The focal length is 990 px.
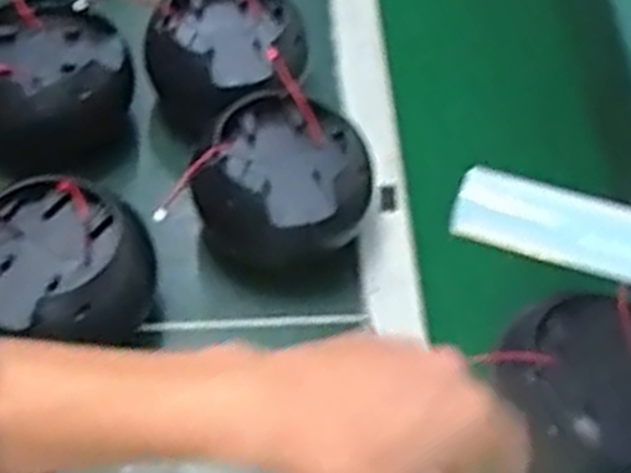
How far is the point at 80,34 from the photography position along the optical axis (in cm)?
77.1

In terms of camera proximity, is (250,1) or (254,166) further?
(250,1)

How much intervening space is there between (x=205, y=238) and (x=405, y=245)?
0.501 feet

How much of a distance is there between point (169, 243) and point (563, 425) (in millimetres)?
315

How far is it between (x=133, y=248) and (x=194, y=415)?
0.309 m

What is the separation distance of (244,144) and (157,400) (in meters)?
0.382

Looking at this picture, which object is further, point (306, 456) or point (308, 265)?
point (308, 265)

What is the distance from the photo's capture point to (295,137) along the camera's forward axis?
2.382 ft

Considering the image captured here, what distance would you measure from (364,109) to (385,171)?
0.238 feet

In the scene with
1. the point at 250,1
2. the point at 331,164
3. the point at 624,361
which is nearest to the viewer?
the point at 624,361

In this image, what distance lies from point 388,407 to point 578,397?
0.861 ft

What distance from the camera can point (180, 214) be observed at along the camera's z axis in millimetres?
743

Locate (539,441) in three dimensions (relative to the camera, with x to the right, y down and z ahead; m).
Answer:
(0.137, 0.126, 0.607)

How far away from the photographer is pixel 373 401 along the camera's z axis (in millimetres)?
387

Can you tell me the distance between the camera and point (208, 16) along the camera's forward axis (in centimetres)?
78.8

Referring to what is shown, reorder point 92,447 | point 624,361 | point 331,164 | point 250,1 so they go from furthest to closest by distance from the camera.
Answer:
point 250,1, point 331,164, point 624,361, point 92,447

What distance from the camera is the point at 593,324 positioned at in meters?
0.632

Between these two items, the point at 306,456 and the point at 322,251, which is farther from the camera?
the point at 322,251

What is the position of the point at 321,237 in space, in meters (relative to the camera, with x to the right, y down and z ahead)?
(0.004, 0.001, 0.712)

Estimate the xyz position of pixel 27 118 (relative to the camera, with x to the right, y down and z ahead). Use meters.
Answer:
(-0.209, -0.086, 0.723)

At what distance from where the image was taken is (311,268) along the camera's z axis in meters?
0.724

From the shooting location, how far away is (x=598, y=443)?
599mm

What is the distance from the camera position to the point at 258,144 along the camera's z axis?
719 mm
